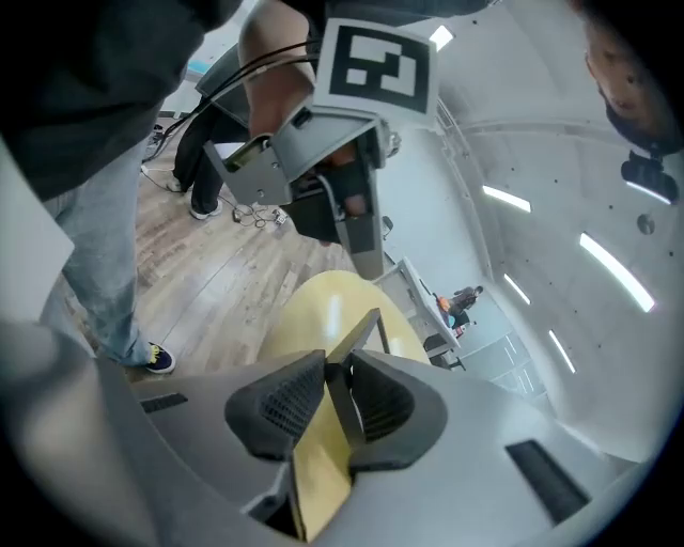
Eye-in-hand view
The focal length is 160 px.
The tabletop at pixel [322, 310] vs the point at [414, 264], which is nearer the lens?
tabletop at pixel [322, 310]
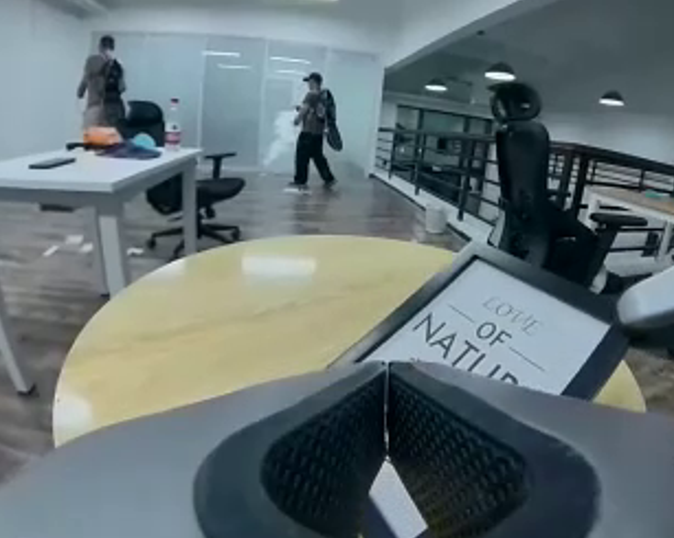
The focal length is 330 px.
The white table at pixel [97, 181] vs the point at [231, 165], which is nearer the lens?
white table at pixel [97, 181]
